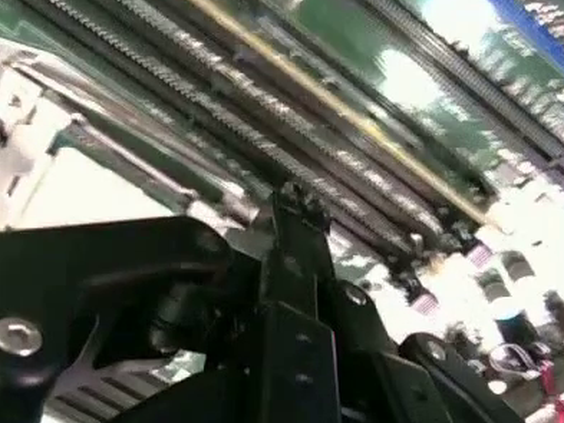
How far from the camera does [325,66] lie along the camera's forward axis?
14.7 cm

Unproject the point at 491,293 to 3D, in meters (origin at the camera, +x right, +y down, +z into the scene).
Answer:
(0.063, 0.025, 0.174)

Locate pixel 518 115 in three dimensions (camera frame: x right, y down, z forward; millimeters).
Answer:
(58, -23, 145)

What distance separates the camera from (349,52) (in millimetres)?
146

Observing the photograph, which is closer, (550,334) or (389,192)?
(389,192)

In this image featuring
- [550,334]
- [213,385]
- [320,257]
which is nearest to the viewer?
[213,385]

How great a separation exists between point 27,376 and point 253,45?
0.103 meters

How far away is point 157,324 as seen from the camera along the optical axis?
0.103 m

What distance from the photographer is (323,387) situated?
83 mm

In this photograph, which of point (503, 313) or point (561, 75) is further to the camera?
point (503, 313)

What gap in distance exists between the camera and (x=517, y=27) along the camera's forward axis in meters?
0.143

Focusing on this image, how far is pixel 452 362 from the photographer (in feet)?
0.389

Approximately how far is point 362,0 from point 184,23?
43 millimetres

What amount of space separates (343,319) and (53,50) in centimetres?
10.1

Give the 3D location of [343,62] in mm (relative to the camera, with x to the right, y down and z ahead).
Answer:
(15, -37, 147)

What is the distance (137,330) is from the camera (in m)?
0.101

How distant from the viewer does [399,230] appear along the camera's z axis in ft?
0.542

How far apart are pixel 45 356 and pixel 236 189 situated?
10.0cm

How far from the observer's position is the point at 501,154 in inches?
6.15

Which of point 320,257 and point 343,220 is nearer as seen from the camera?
point 320,257

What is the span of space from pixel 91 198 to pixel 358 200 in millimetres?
76

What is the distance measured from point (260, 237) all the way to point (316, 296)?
23mm

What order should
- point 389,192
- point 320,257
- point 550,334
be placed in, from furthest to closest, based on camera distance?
point 550,334 > point 389,192 > point 320,257
